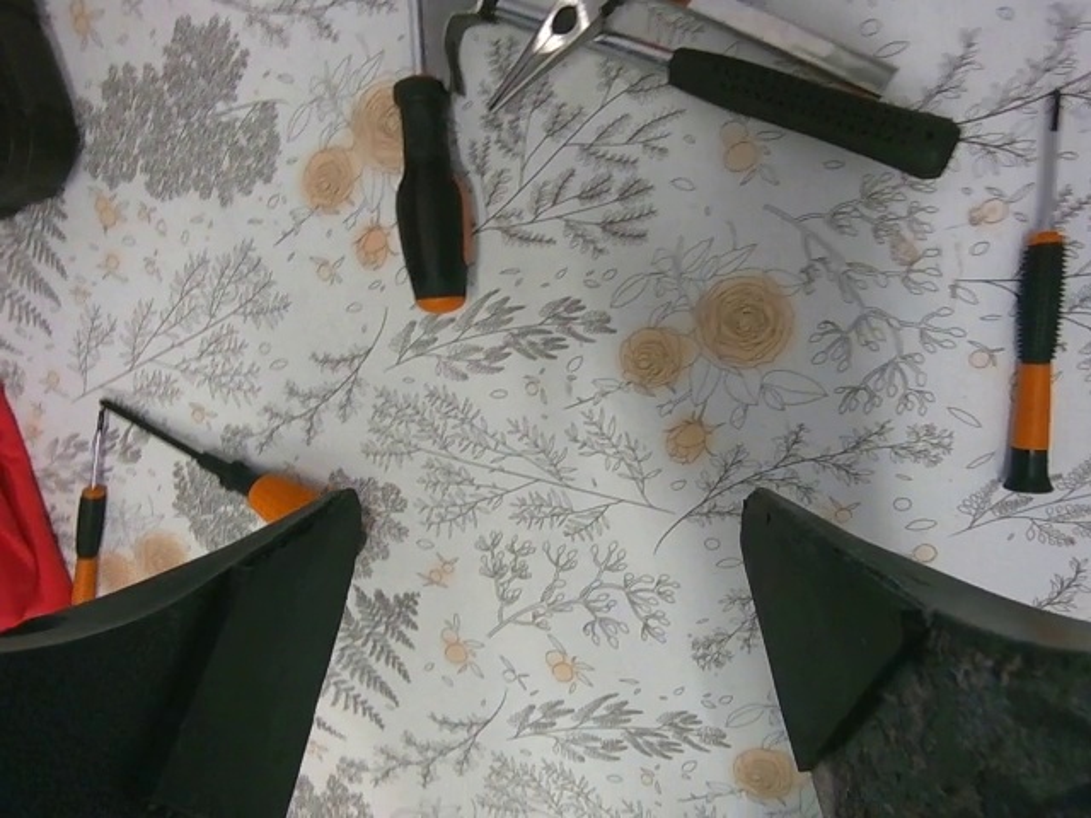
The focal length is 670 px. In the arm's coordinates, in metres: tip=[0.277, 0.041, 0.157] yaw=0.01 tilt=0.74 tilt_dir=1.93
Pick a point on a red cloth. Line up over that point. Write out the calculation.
Red cloth: at (36, 583)
Spot straight below the gripper: (655, 396)
Error right in the image ≈ -0.374 m
Error up in the image ≈ -0.129 m
Image right, in the arm's axes = (cos(yaw), sin(yaw)) = (cos(0.01), sin(0.01)) = (1.000, 0.010)
Image up, in the arm's axes = (-sin(yaw), cos(yaw)) = (-0.010, 1.000)
Move = error right × image right + error up × image up = -0.374 × (1.000, 0.010) + (-0.129) × (-0.010, 1.000) = (-0.373, -0.133) m
New position = tip + move = (0.277, 0.041) + (-0.373, -0.133) = (-0.096, -0.092) m
Length of the move = √((-0.373)² + (-0.133)²) = 0.396 m
Lined up before moving (within 0.02 m)? 0.396 ≥ 0.02, so no
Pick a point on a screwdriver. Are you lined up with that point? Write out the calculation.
Screwdriver: at (1044, 256)
Spot straight below the gripper: (655, 396)
Error right in the image ≈ 0.139 m
Error up in the image ≈ 0.058 m
Image right, in the arm's axes = (cos(yaw), sin(yaw)) = (cos(0.01), sin(0.01)) = (1.000, 0.010)
Image up, in the arm's axes = (-sin(yaw), cos(yaw)) = (-0.010, 1.000)
Move = error right × image right + error up × image up = 0.139 × (1.000, 0.010) + 0.058 × (-0.010, 1.000) = (0.138, 0.059) m
New position = tip + move = (0.277, 0.041) + (0.138, 0.059) = (0.415, 0.100) m
Length of the move = √(0.138² + 0.059²) = 0.150 m
Lined up (within 0.02 m)? 0.150 ≥ 0.02, so no
